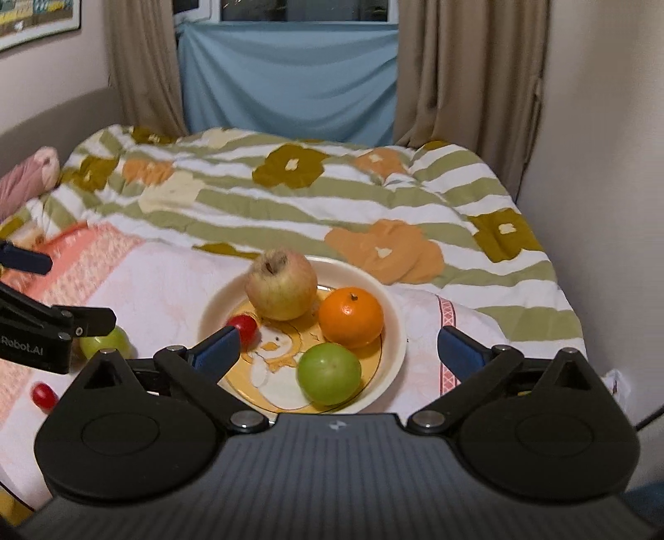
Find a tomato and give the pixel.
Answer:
[44,395]

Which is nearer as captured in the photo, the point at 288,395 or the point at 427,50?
the point at 288,395

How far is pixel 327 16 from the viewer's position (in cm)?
112.7

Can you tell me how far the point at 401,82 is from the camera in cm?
109.7

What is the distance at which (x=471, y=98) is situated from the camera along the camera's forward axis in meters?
1.015

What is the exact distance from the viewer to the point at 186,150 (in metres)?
1.191

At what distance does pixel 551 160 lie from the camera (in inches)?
37.11

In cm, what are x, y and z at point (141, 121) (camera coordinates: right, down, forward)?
(-109.1, -75.8, 135.3)

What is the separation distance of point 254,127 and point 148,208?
0.845 m

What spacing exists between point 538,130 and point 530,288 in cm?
88.2

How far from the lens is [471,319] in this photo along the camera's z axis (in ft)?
1.067

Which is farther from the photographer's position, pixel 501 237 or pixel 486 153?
pixel 486 153

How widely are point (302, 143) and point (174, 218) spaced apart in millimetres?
556

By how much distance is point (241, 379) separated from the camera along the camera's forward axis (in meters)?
0.259

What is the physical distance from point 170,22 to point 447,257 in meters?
1.639

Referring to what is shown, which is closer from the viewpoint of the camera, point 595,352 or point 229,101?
point 595,352

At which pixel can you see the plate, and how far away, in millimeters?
(394, 328), 285 millimeters

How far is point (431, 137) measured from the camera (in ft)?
3.681

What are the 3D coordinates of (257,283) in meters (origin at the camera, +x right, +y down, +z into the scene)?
(-0.075, 0.025, 0.284)
